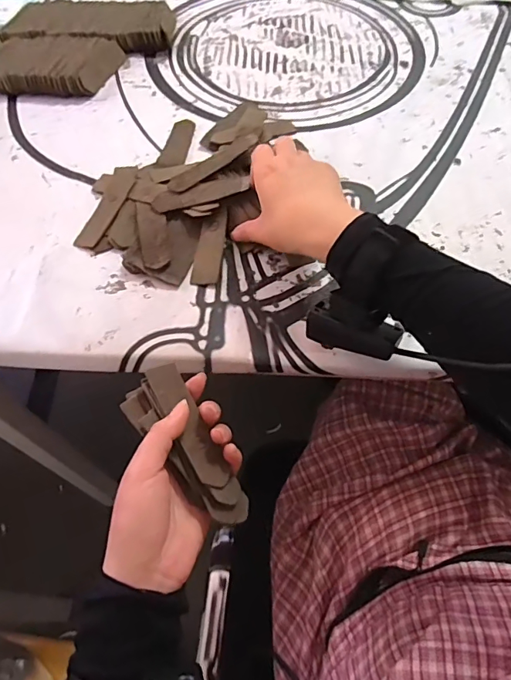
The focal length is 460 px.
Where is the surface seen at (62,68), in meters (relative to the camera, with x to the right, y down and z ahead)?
(-0.240, -0.337, 0.565)

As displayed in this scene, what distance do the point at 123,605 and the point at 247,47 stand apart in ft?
2.187

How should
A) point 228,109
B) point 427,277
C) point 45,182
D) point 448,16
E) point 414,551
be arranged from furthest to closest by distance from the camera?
1. point 448,16
2. point 228,109
3. point 45,182
4. point 414,551
5. point 427,277

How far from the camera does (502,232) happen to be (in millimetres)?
449

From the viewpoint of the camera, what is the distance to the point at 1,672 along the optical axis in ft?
1.711

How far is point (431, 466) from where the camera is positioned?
448 mm

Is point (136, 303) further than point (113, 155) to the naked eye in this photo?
No

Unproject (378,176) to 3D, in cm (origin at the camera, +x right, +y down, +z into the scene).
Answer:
(13.3, -17.7, 49.1)

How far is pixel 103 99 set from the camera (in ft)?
1.900

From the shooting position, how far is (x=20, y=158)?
0.524m

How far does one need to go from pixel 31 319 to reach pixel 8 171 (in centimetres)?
21.3

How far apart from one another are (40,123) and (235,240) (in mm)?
321

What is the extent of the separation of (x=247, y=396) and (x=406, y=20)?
0.776m

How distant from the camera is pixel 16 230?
1.539 feet

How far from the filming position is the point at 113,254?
444mm

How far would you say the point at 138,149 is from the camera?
20.73 inches

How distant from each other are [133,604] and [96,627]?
2.6cm

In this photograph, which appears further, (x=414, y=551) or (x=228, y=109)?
(x=228, y=109)

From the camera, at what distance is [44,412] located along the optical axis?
44.20 inches

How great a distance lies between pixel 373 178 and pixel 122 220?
10.54 inches

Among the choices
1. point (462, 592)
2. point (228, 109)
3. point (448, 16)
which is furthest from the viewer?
point (448, 16)

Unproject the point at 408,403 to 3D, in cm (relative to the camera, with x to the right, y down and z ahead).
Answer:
(15.9, 6.6, 47.4)
